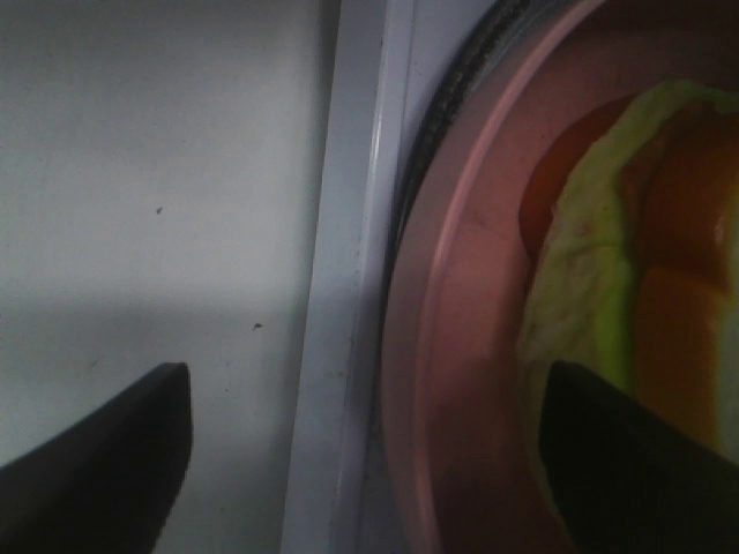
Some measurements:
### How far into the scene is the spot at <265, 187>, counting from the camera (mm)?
182 millimetres

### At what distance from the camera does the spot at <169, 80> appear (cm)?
16.6 centimetres

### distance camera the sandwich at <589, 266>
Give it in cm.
15.0 centimetres

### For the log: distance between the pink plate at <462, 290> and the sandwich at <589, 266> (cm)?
3.3 centimetres

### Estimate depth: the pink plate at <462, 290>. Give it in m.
0.152 metres

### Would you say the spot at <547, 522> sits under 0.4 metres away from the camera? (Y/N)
Y

